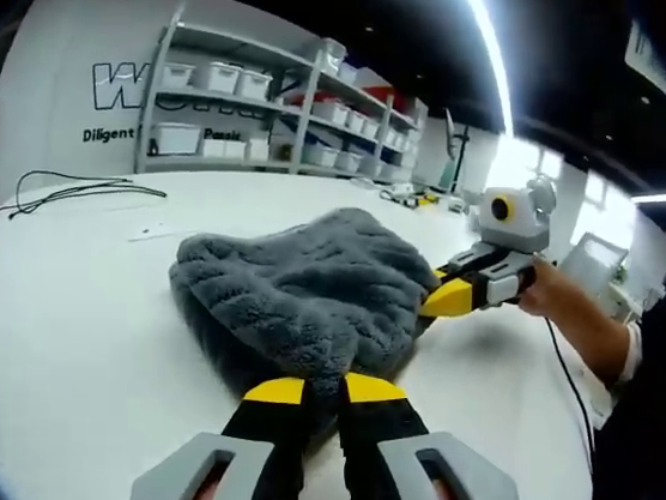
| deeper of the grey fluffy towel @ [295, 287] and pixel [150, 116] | Pixel [150, 116]. |
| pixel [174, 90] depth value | 1.31 metres. |
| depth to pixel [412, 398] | 0.16 metres. |
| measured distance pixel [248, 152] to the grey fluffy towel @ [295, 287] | 2.54 metres. |
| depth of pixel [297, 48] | 2.42 metres. |
